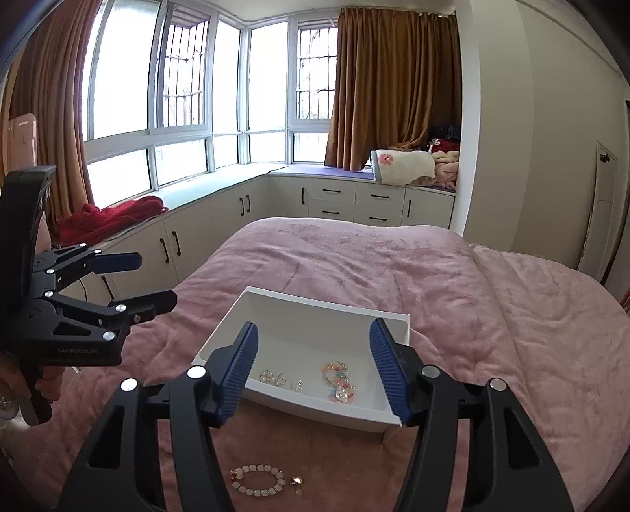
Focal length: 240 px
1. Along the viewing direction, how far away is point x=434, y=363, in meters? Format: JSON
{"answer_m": 0.38}
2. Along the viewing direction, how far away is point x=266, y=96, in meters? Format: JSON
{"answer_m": 2.10}
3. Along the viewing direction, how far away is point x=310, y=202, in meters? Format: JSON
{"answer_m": 1.83}
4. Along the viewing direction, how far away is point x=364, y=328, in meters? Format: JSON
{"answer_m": 0.38}
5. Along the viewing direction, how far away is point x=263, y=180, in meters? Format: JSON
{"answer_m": 1.80}
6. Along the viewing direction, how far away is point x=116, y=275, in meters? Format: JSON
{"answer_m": 0.73}
